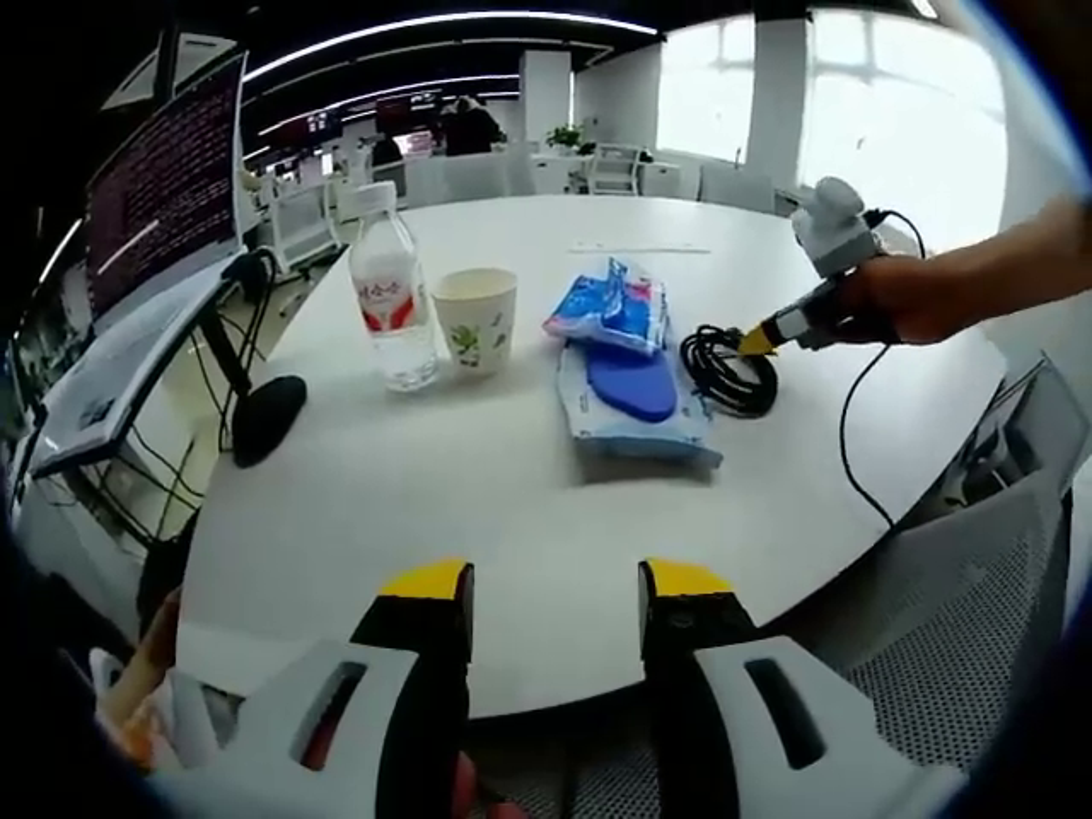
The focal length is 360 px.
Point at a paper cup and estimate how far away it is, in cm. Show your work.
Pixel: (475, 318)
Opposite edges: (439, 320), (514, 320)
Size in pixels = 514 - 439 = 75 px
Actual size ≈ 6.1 cm
Depth = focal length * actual size / size in pixels = 360 * 6.1 / 75 = 29.3 cm
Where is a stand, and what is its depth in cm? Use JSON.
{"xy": [268, 420], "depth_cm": 24.1}
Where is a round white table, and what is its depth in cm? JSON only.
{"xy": [512, 495], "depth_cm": 22.5}
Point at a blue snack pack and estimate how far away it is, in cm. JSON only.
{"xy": [608, 307], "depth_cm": 31.8}
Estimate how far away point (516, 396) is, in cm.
29.5
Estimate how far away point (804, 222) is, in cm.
21.5
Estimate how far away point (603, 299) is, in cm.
36.6
